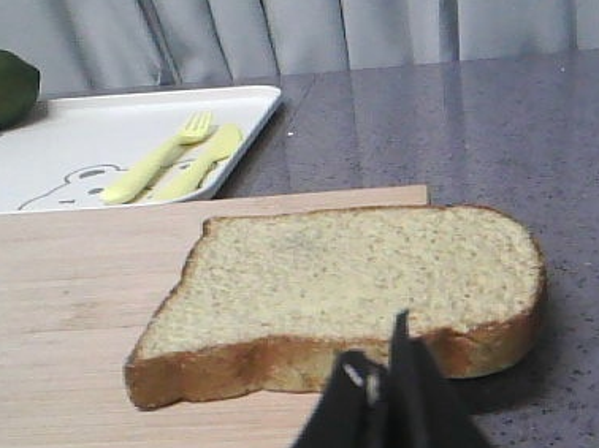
pixel <287, 353> distance to camera = 25.7 cm
the board at <13, 402> range from camera = 28.2 cm
the bread at <343, 292> z distance from camera = 28.1 cm
pixel <438, 178> z-depth = 46.5 cm
real distance the bread at <343, 292> to the board at <13, 402> = 11.9 cm
pixel <255, 83> or pixel <144, 301> in front = pixel <144, 301>
measured depth of pixel <539, 173> = 45.2 cm
farther object (pixel <159, 407> | pixel <414, 51>) = pixel <414, 51>
